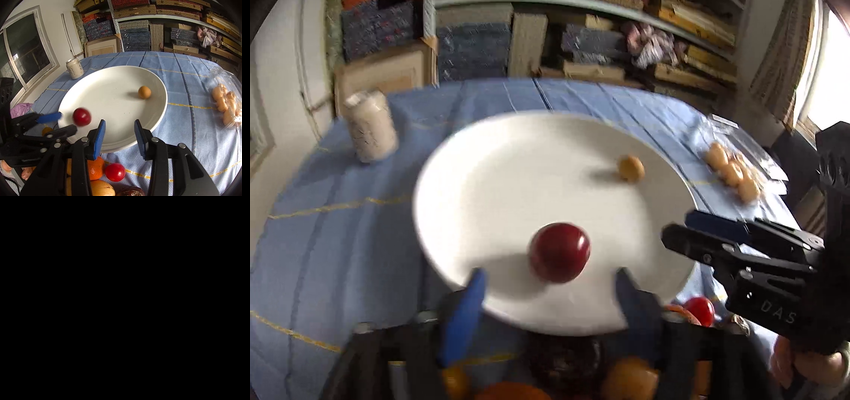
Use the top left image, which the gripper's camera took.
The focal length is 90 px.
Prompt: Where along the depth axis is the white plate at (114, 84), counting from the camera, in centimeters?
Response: Approximately 27.0 centimeters.

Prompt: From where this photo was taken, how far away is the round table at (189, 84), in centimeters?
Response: About 21.8 centimeters.

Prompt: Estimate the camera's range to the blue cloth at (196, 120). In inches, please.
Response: Roughly 5.6 inches from the viewpoint.

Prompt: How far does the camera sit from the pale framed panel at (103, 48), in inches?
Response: Around 47.0 inches.

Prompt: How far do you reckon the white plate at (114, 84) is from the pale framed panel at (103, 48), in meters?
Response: They're about 1.184 meters apart.

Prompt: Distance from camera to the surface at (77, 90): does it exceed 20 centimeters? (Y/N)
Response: Y.

